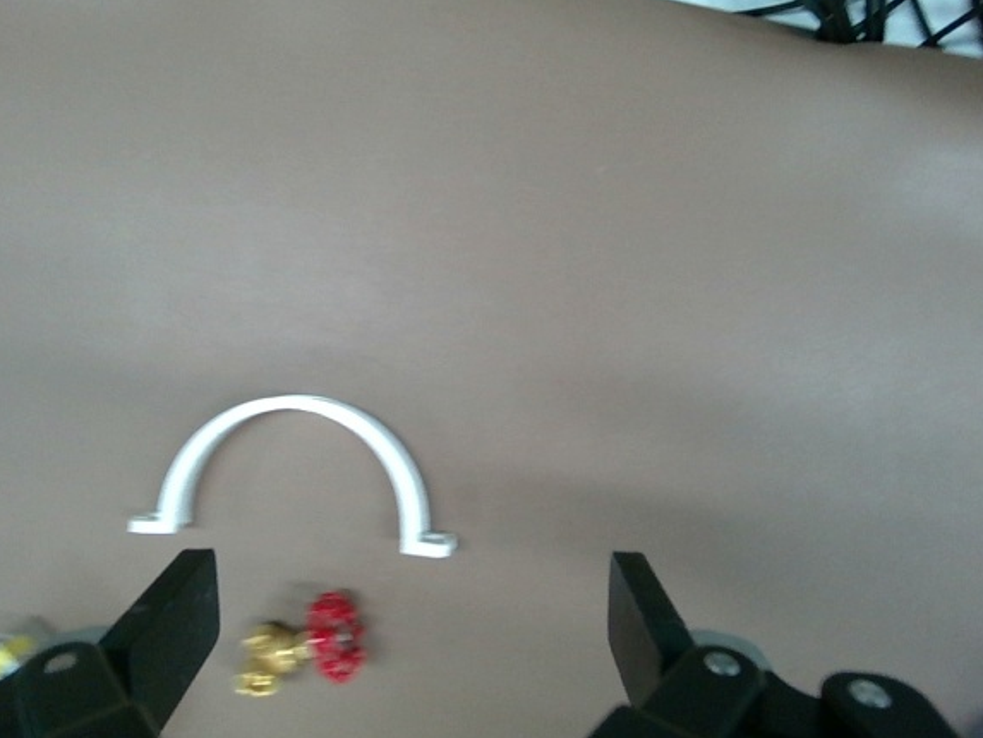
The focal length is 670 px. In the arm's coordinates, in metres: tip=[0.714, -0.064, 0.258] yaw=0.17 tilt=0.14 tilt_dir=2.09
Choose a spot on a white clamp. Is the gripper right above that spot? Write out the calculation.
White clamp: at (306, 404)
Spot straight below the gripper: (460, 452)
Gap right in the image ≈ -0.096 m
Gap up in the image ≈ 0.033 m
Image right, in the arm's axes = (cos(yaw), sin(yaw)) = (cos(0.17), sin(0.17)) = (0.986, 0.169)
Image up, in the arm's axes = (-sin(yaw), cos(yaw)) = (-0.169, 0.986)
Move = gap right × image right + gap up × image up = -0.096 × (0.986, 0.169) + 0.033 × (-0.169, 0.986) = (-0.100, 0.016) m
New position = tip + move = (0.714, -0.064) + (-0.100, 0.016) = (0.614, -0.048) m
Distance to move = √((-0.100)² + 0.016²) = 0.101 m
Lined up (within 0.02 m)? 0.101 ≥ 0.02, so no
